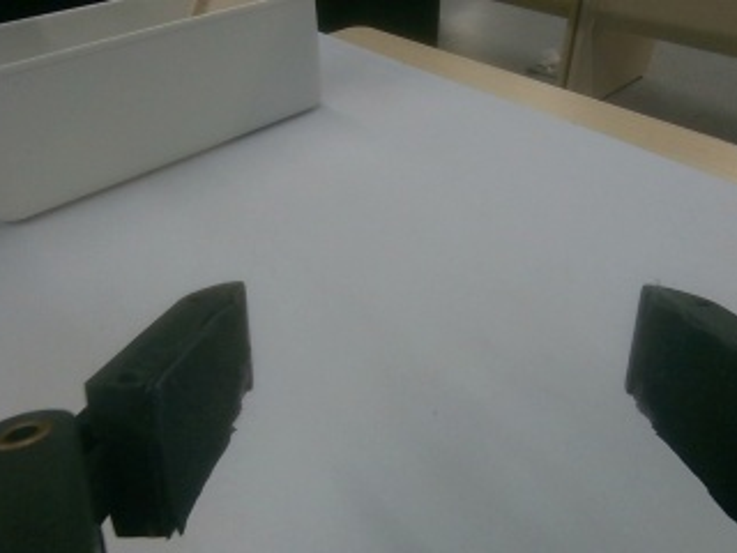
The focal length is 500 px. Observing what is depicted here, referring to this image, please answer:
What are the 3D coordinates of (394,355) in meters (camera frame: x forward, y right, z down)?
(0.237, 0.013, 0.038)

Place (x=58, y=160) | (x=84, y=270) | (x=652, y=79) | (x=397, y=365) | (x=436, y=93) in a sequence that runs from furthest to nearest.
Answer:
(x=652, y=79)
(x=436, y=93)
(x=58, y=160)
(x=84, y=270)
(x=397, y=365)

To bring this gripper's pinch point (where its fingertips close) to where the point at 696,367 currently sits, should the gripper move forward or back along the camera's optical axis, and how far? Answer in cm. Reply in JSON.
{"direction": "back", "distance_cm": 3.5}

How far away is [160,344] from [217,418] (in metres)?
0.016

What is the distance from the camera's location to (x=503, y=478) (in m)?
0.188

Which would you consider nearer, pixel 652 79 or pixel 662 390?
pixel 662 390

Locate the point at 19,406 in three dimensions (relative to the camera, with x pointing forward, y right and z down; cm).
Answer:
(23.2, -15.7, 5.9)

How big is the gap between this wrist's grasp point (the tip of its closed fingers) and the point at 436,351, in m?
0.130

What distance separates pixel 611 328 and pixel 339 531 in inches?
6.14

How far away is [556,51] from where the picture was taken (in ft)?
7.611

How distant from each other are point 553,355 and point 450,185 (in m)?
0.151

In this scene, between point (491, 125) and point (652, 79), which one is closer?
point (491, 125)

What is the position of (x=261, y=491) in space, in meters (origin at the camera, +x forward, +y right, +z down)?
(0.194, -0.041, 0.083)

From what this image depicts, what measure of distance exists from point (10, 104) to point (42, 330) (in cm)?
13.7

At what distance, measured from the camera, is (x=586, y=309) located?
248 millimetres

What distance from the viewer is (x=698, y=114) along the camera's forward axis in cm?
178.3

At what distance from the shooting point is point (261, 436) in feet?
0.695

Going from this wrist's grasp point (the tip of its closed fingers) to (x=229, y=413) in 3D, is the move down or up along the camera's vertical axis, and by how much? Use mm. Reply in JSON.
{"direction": "down", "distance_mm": 17}

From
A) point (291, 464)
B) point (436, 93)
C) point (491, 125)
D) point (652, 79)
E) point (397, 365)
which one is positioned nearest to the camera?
point (291, 464)

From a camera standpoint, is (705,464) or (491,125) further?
(491,125)

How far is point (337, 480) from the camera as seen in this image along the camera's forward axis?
0.195 meters

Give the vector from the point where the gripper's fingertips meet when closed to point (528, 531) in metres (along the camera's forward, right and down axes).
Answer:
(0.060, 0.042, 0.083)

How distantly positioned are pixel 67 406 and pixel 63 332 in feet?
0.166

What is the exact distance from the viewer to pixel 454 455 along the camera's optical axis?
0.646 feet

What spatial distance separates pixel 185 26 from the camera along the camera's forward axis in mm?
335

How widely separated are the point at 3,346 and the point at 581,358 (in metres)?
0.285

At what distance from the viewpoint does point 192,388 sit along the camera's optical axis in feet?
0.242
